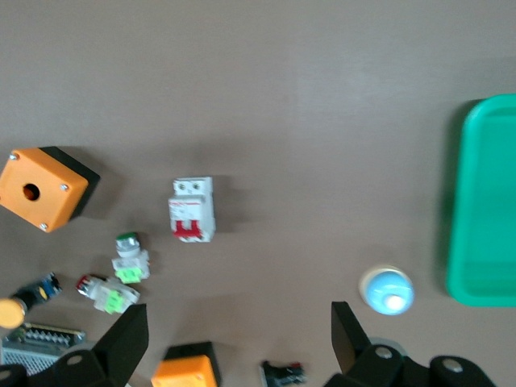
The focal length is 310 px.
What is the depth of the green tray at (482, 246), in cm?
38.9
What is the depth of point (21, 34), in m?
0.381
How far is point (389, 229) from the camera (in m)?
0.414
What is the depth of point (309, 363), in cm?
47.1
